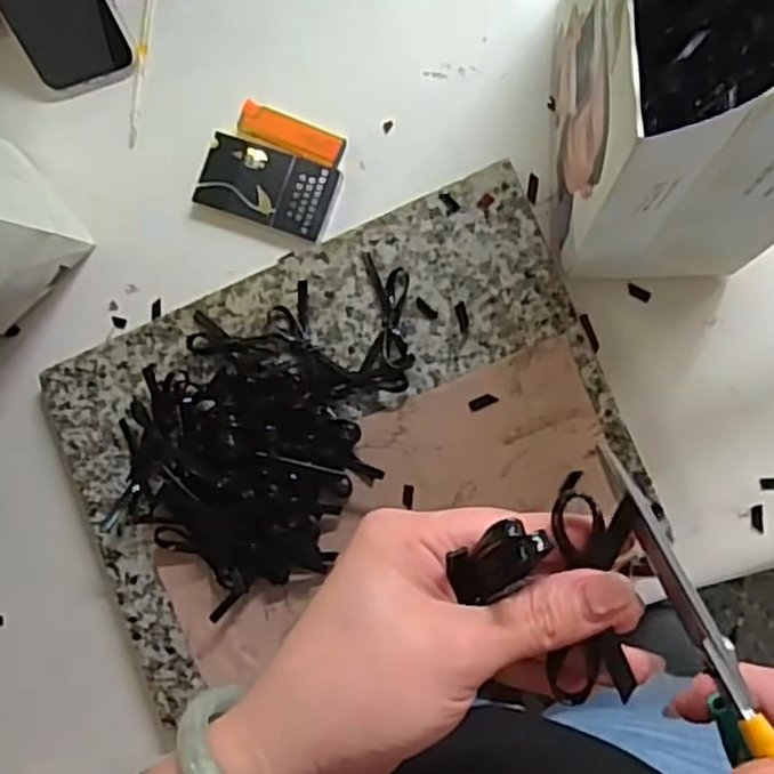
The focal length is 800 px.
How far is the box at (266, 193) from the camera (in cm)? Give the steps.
Edge pixels: (203, 163), (332, 207)
Physical size ≈ 9.9 cm
Size in the image = √((332 − 203)² + (207 − 163)²) = 136 px
Depth = focal length × physical size / size in the image = 800 × 9.9 / 136 = 58.2 cm
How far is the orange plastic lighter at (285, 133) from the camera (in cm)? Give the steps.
Edge pixels: (239, 116), (342, 156)
Physical size ≈ 8.1 cm
Size in the image = √((342 − 239)² + (156 − 116)²) = 110 px
Depth = focal length × physical size / size in the image = 800 × 8.1 / 110 = 58.9 cm
